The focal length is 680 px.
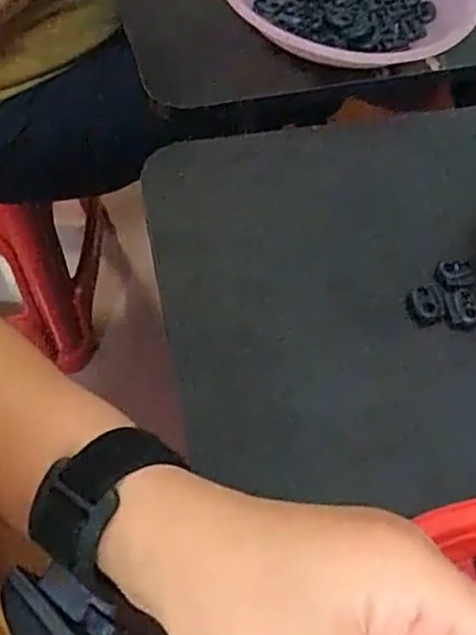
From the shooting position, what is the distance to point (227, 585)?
22.3 cm

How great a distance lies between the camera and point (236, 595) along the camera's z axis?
220 mm

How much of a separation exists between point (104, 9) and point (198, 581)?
528 mm

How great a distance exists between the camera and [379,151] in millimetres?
456

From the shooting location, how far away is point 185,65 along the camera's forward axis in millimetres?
642

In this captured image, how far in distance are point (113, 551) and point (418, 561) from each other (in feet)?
0.32

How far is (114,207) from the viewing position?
1.22m

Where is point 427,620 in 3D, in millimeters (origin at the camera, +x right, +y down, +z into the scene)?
(54, 86, 219)

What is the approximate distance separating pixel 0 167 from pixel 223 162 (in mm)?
310

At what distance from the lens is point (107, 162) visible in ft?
2.25

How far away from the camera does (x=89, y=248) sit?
0.99 m

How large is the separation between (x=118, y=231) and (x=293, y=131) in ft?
2.74

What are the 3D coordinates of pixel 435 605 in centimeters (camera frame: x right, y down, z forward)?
(5.7, 8.1, 21.7)

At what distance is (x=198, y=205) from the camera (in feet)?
1.51

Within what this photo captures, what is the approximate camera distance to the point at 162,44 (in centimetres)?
62.8

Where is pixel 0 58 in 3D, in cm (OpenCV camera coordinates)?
(-21.2, -23.1, 56.5)
